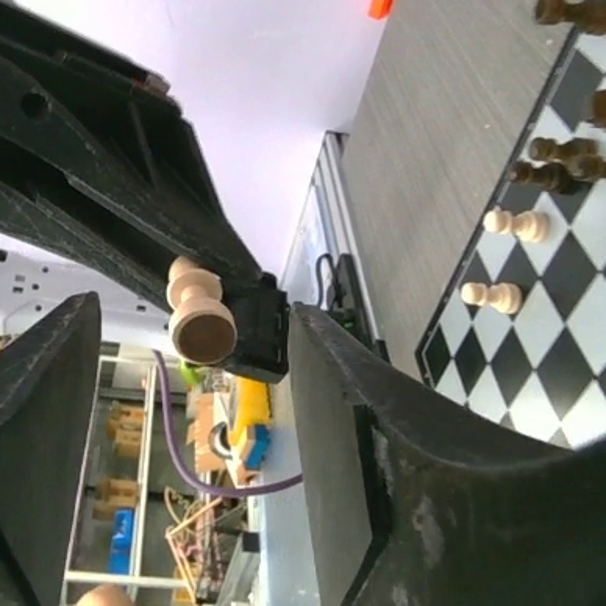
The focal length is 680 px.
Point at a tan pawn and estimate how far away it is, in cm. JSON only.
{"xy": [202, 328], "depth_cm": 16.4}
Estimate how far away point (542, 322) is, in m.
0.327
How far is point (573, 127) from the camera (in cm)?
32.1
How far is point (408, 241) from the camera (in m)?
0.555
